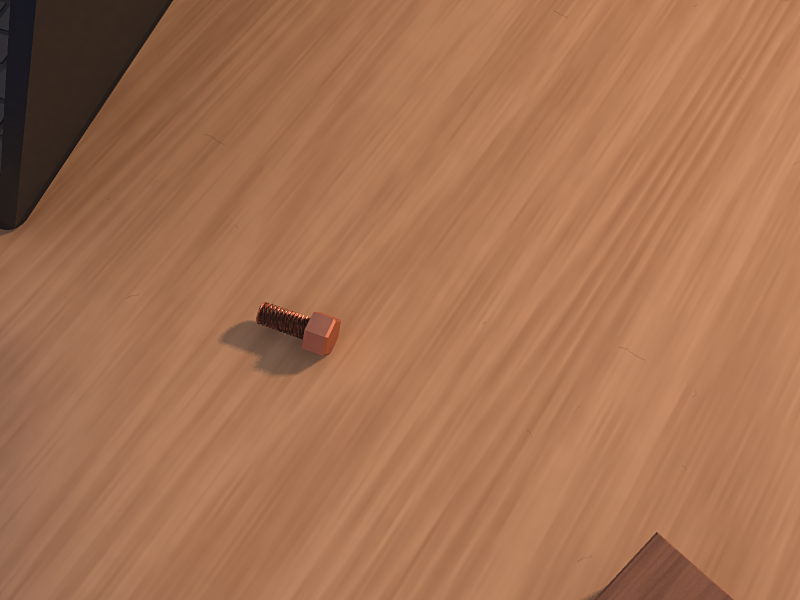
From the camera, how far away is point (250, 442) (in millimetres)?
404

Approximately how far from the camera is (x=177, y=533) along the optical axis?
386 mm

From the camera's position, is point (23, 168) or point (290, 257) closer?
point (23, 168)

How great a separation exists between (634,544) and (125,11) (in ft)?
0.973

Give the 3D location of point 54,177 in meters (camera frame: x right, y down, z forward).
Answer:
(-0.157, -0.056, 0.468)

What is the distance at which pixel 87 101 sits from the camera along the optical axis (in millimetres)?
455

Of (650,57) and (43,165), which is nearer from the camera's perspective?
(43,165)

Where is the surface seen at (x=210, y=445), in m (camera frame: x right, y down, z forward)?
(-0.074, 0.057, 0.404)

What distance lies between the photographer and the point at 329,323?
41.3cm

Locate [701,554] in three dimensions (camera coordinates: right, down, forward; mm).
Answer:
(111, 94, 380)

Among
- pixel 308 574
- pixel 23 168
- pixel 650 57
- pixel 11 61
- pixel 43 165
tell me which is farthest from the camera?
pixel 650 57

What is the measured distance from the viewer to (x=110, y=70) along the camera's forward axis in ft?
1.538

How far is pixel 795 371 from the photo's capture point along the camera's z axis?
1.366ft

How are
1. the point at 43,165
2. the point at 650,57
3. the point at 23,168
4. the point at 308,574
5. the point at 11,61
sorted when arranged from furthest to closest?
1. the point at 650,57
2. the point at 43,165
3. the point at 23,168
4. the point at 308,574
5. the point at 11,61

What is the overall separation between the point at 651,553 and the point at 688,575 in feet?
0.042

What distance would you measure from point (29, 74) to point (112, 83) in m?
0.156

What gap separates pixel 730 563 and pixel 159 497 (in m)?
0.214

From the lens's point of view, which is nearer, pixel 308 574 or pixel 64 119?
pixel 308 574

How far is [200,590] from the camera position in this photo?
0.376m

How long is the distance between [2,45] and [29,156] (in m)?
0.123

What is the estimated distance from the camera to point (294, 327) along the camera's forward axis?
41.7cm

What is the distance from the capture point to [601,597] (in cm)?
32.2
